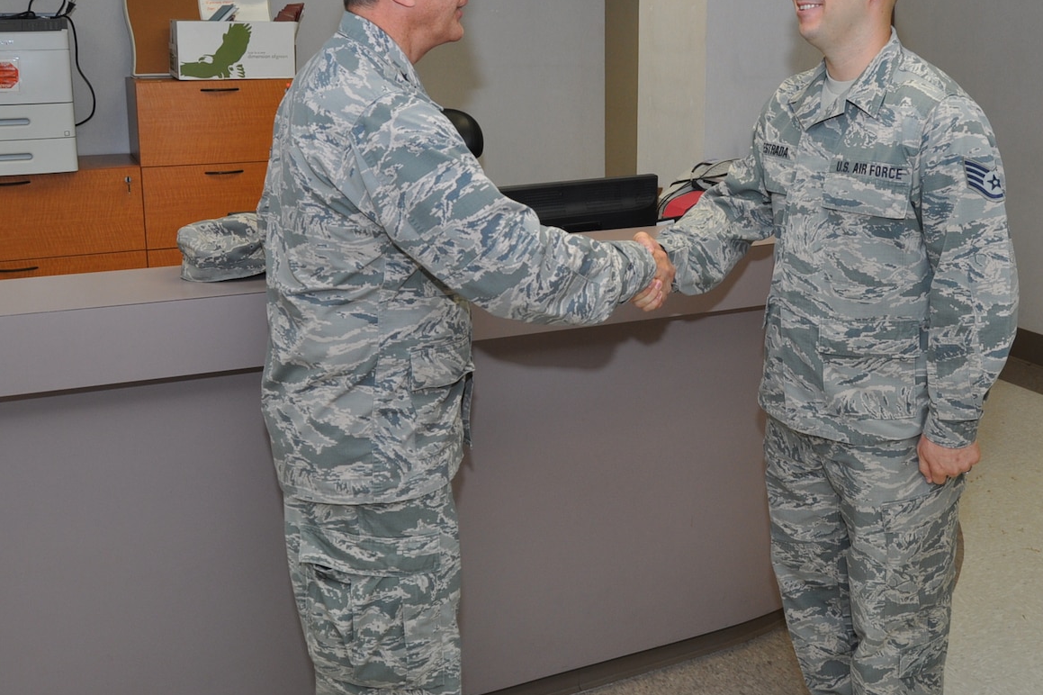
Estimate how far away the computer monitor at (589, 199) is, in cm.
256.6
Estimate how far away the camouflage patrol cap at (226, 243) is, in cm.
202.5
